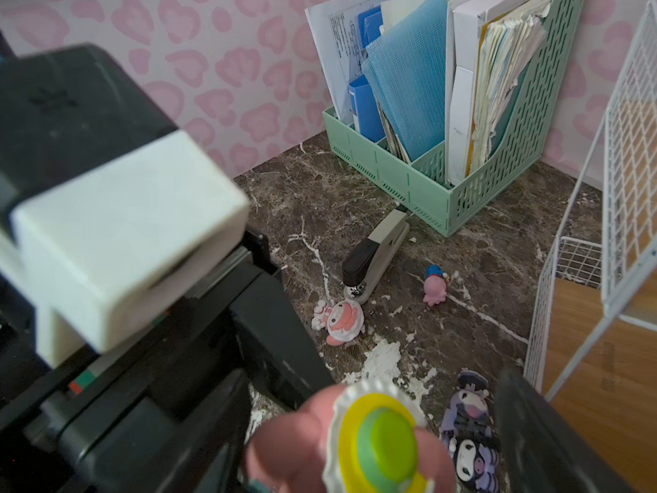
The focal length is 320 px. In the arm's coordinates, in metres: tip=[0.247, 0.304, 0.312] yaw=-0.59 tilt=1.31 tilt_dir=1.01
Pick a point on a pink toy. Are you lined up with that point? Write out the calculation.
Pink toy: at (343, 317)
Going straight down, the gripper lands at: (374, 389)
Gap right in the image ≈ -0.066 m
Gap up in the image ≈ 0.172 m
Image right, in the arm's axes = (cos(yaw), sin(yaw)) = (cos(-0.59), sin(-0.59)) = (0.831, -0.556)
Image up, in the arm's axes = (-sin(yaw), cos(yaw)) = (0.556, 0.831)
Move = gap right × image right + gap up × image up = -0.066 × (0.831, -0.556) + 0.172 × (0.556, 0.831) = (0.041, 0.180) m
Goal = tip + move = (0.247, 0.304) + (0.041, 0.180) = (0.288, 0.484) m
Length of the move = √(0.041² + 0.180²) = 0.185 m
Lined up (within 0.02 m)? 0.185 ≥ 0.02, so no
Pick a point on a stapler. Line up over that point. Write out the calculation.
Stapler: at (376, 254)
Going straight down, the gripper lands at: (374, 389)
Gap right in the image ≈ -0.025 m
Gap up in the image ≈ 0.254 m
Image right, in the arm's axes = (cos(yaw), sin(yaw)) = (cos(-0.59), sin(-0.59)) = (0.831, -0.556)
Image up, in the arm's axes = (-sin(yaw), cos(yaw)) = (0.556, 0.831)
Move = gap right × image right + gap up × image up = -0.025 × (0.831, -0.556) + 0.254 × (0.556, 0.831) = (0.120, 0.225) m
Goal = tip + move = (0.247, 0.304) + (0.120, 0.225) = (0.367, 0.529) m
Length of the move = √(0.120² + 0.225²) = 0.255 m
Already lined up (within 0.02 m)? 0.255 ≥ 0.02, so no
